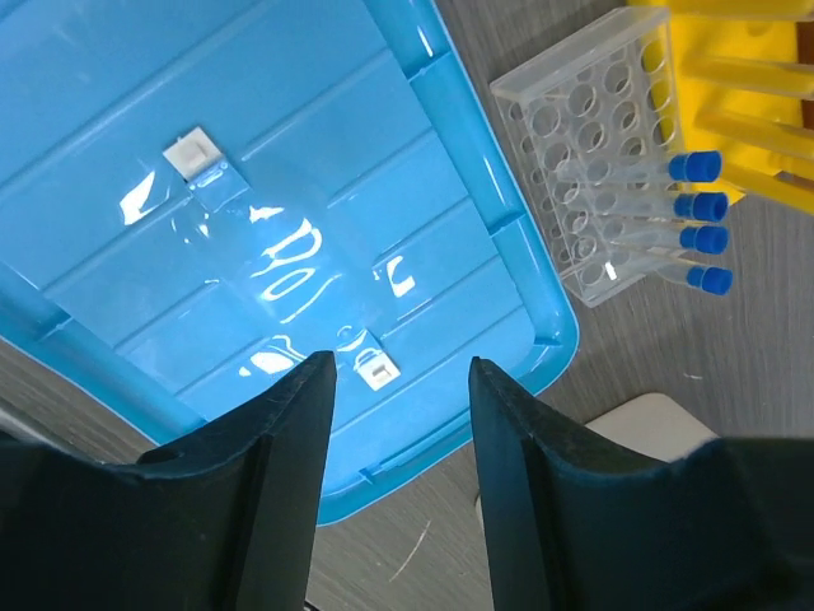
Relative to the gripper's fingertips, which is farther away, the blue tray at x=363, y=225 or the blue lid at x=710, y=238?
blue lid

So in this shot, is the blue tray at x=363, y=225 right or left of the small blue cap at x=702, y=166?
left

